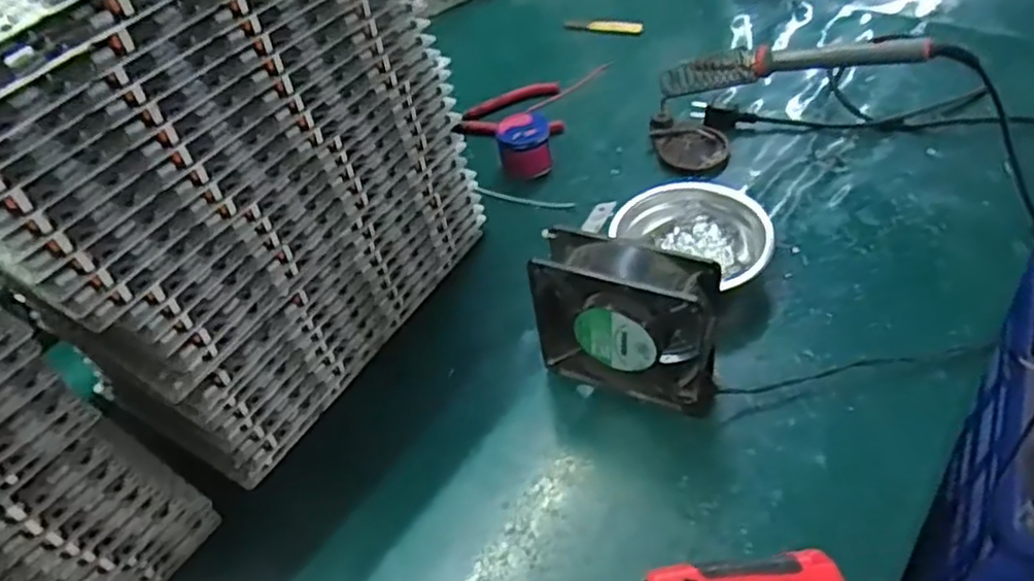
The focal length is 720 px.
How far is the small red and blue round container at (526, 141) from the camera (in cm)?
72.4
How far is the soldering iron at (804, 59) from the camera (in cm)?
63.1
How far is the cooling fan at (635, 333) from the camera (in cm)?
50.7
